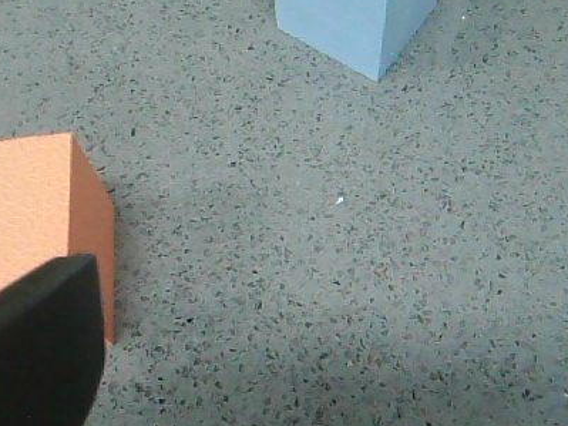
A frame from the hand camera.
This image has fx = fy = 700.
nearer the camera, the point at column 527, row 60 or the point at column 526, row 336 ... The point at column 526, row 336
the point at column 382, row 260 depth ... 28.9cm
the point at column 382, row 260 to the point at column 527, row 60 dist ... 12.8cm
the point at column 161, row 14 depth ... 35.0cm
the point at column 97, row 190 distance from viewpoint ... 27.7cm
line length the point at column 526, row 336 to the point at column 158, row 210 ... 15.8cm
the point at column 544, row 341 depth ... 27.2cm
3D distance between the point at column 161, row 14 and the point at column 97, row 190 ... 11.6cm
